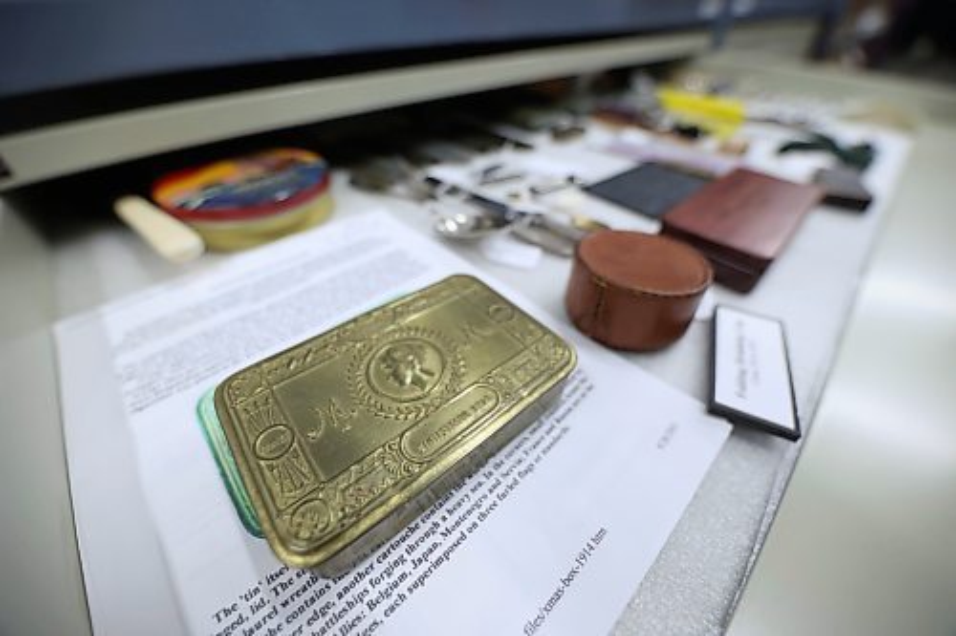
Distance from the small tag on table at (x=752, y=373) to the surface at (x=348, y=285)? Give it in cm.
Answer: 19.3
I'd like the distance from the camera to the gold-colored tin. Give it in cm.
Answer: 17.4
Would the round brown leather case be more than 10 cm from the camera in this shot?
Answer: yep
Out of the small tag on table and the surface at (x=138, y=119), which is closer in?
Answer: small tag on table
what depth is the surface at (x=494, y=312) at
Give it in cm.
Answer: 21.4
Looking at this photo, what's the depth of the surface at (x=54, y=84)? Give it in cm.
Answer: 23.3
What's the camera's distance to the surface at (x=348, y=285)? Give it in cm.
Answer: 25.6
